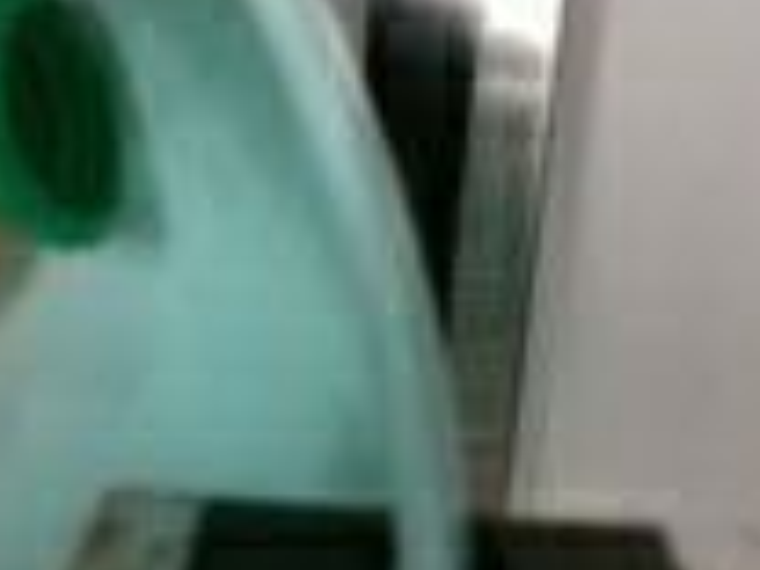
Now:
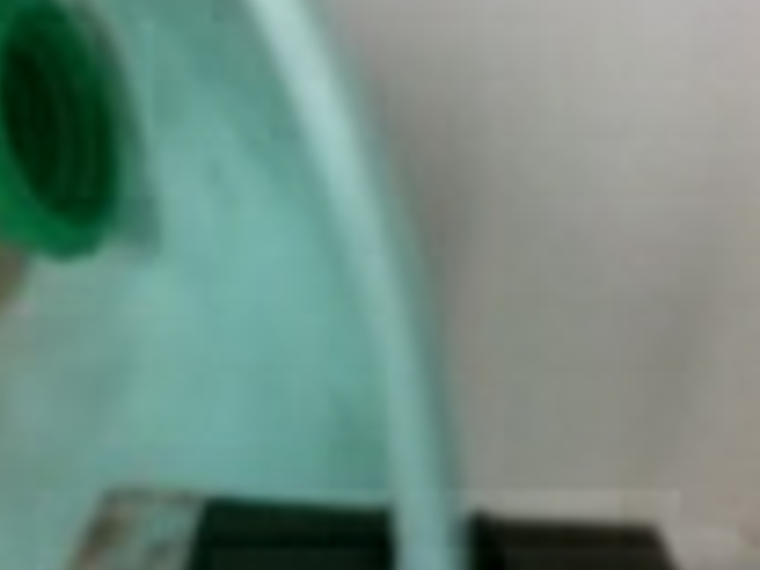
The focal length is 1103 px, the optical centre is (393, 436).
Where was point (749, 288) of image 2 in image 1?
out of view
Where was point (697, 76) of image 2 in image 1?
out of view
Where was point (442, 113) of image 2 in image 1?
out of view
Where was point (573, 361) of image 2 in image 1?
out of view
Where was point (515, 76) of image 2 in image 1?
out of view
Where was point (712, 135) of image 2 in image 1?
out of view
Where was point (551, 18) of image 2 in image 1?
out of view
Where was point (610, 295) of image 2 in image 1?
out of view
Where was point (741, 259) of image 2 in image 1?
out of view
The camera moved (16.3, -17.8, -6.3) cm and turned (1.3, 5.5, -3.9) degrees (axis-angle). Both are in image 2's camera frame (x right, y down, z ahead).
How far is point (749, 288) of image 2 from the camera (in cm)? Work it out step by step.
In image 1: out of view, so can't triangulate
Depth ≈ 21.5 cm
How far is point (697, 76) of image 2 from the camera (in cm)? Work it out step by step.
In image 1: out of view, so can't triangulate
Depth ≈ 20.6 cm
